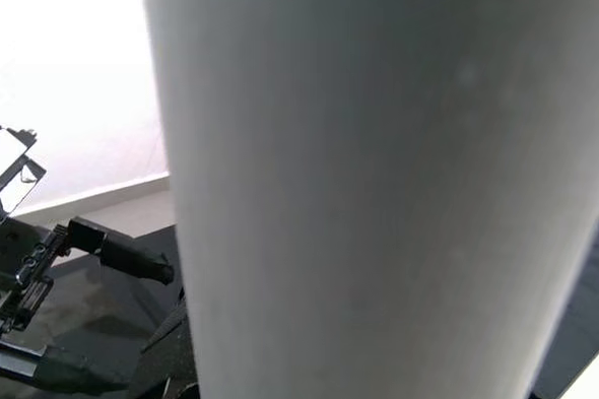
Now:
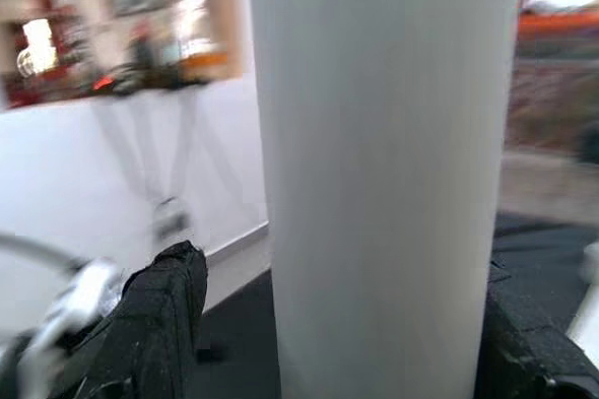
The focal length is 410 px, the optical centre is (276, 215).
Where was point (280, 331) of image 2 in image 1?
moved
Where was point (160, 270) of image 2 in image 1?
on the gripper
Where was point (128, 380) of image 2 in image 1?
on the gripper
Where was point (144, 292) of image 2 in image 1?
on the gripper
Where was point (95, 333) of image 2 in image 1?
on the gripper
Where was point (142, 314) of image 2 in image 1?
on the gripper
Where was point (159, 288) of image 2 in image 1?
on the gripper
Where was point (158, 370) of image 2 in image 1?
on the gripper
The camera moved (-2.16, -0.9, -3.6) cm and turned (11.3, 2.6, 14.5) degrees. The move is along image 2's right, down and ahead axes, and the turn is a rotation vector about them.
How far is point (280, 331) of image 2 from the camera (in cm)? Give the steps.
Match in image 1: it moved, so can't triangulate
Estimated depth ≈ 7.5 cm
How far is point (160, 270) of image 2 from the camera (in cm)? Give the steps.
Match in image 1: it moves with the camera, so can't triangulate
Estimated depth ≈ 8.6 cm
